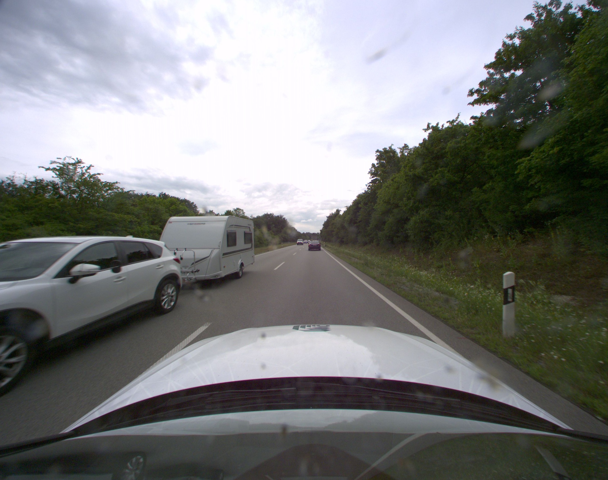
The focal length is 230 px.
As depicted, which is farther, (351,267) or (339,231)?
(339,231)

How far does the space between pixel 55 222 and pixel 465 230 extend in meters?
28.1

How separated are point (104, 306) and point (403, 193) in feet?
64.9

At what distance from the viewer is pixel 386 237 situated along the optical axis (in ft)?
68.2

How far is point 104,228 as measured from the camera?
2016cm

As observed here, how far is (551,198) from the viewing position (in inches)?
285

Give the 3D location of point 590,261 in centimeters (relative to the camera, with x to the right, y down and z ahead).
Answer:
(780, 62, 630)

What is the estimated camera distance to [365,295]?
6.19 meters

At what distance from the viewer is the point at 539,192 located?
8558 mm

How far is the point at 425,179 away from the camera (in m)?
14.6

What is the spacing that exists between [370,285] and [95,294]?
22.2ft

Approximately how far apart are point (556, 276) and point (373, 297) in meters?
5.52

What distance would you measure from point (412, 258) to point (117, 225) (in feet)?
87.3

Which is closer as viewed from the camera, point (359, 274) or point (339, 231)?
point (359, 274)

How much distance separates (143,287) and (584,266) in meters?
10.8

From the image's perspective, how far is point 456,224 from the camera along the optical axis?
12.7 meters

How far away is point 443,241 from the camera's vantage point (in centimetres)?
1274

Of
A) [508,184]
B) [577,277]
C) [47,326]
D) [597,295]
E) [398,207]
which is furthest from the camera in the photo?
[398,207]

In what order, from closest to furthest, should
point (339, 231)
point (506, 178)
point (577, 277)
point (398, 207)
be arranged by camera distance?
point (577, 277) → point (506, 178) → point (398, 207) → point (339, 231)

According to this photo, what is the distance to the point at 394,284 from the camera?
24.6 feet

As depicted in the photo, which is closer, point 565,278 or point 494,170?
point 565,278

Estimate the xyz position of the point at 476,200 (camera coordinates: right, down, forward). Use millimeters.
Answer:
(8488, -1887, 11486)

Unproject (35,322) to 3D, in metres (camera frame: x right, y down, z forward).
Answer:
(-3.48, 1.05, 2.90)
